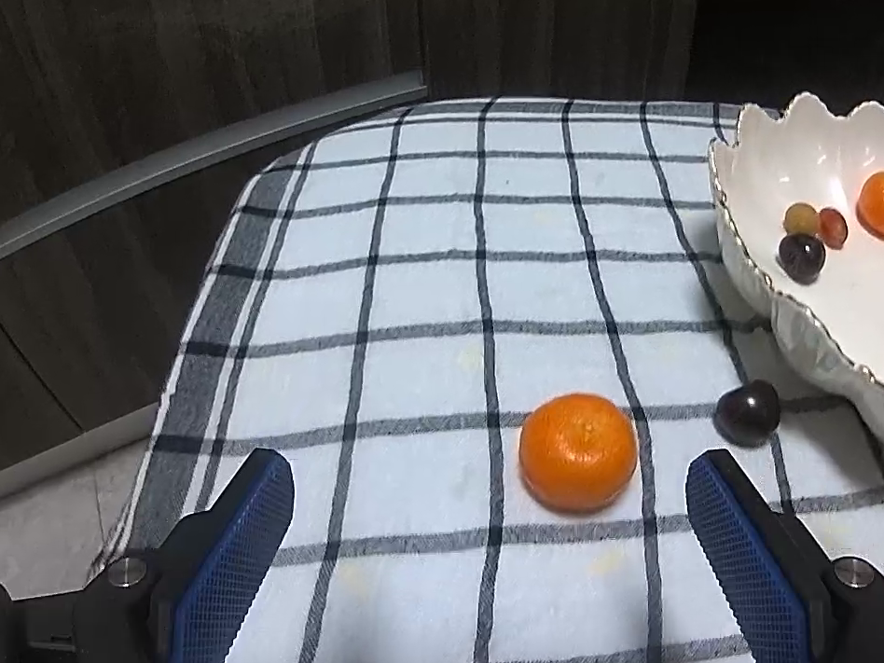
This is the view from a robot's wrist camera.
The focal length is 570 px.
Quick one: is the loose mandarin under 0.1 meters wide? Yes.
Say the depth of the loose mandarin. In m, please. 0.194 meters.
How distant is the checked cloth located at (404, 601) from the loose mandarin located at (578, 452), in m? 0.082 meters.
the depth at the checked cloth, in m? 0.182 meters.
